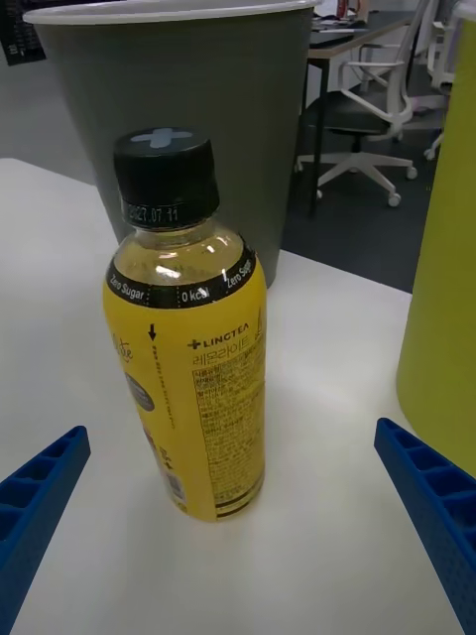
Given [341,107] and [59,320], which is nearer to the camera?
[59,320]

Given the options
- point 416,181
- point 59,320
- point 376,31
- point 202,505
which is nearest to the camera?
point 202,505

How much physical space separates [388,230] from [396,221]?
10.4 centimetres

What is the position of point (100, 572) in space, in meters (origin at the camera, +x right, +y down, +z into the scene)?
(-0.074, 0.139, 0.213)

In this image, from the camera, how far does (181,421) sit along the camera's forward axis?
0.159 m

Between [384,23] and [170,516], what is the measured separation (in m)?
2.478

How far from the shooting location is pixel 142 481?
25.1 cm

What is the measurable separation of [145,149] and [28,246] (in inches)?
17.28

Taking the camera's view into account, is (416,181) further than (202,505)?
Yes

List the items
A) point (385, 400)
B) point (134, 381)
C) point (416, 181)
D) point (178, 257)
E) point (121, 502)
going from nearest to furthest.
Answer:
point (178, 257) → point (134, 381) → point (121, 502) → point (385, 400) → point (416, 181)

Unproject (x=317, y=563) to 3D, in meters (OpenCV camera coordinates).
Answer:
(0.046, 0.133, 0.212)

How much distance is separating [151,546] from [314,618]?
0.095 m

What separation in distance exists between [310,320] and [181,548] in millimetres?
214

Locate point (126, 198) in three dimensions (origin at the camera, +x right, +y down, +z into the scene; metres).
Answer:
(-0.033, -0.037, 0.118)

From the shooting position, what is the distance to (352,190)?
7.181 ft

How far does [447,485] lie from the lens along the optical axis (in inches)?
4.33

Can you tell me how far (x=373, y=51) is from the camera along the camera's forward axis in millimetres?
2418

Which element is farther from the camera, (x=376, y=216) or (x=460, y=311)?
(x=376, y=216)

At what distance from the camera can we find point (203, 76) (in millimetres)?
227

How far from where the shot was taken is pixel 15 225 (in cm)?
52.4

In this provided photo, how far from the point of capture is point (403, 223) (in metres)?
1.892

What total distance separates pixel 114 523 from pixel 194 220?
0.651 ft

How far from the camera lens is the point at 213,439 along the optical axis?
170 millimetres
